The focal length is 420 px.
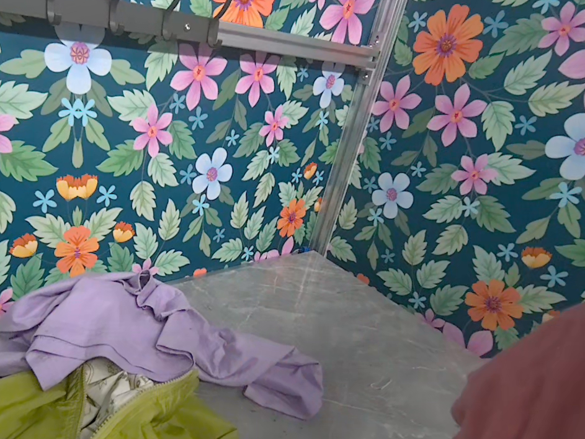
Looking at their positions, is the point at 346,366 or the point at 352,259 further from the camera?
the point at 352,259

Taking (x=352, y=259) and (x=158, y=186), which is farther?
(x=352, y=259)

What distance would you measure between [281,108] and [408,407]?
0.517m

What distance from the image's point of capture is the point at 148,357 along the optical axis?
44.2 centimetres

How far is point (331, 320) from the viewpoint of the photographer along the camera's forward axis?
762mm

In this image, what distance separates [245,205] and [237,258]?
111 millimetres

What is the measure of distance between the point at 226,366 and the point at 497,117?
0.604 metres

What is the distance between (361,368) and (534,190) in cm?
39.3

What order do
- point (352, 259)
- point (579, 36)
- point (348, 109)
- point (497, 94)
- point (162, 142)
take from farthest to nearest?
point (352, 259)
point (348, 109)
point (497, 94)
point (579, 36)
point (162, 142)

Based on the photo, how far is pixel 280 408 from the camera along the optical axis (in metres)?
0.534

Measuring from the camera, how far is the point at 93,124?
554 millimetres

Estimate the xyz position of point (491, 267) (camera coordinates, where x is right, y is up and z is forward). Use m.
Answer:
(0.340, -0.087, 0.833)

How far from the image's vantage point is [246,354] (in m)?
0.538

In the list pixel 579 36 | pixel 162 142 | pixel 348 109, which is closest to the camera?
pixel 162 142

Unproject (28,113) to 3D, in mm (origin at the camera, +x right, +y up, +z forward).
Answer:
(-337, 128, 484)

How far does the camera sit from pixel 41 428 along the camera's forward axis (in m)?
0.360

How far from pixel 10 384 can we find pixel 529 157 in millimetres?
816

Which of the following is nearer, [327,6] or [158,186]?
[158,186]

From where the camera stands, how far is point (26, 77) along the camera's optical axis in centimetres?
46.9

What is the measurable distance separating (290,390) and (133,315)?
23.3 cm

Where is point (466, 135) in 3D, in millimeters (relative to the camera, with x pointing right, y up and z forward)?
(295, 133, 841)

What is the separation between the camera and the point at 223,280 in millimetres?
777

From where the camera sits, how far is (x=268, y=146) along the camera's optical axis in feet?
2.712
